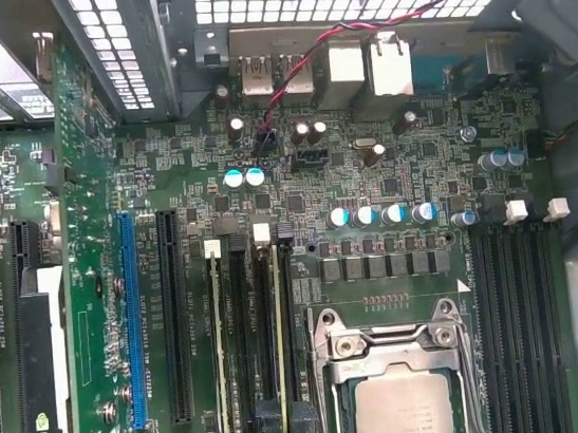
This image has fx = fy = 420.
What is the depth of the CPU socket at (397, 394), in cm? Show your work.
Real size ≈ 7.4 cm
Opposite edges: (318, 401), (477, 387)
Size in pixels = √((477 − 318)² + (401 − 387)²) = 160 px
Distance = focal length × real size ÷ size in pixels = 420 × 7.4 ÷ 160 = 19.4 cm
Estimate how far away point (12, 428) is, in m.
0.176
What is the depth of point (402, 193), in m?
0.196
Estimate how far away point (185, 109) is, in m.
0.192
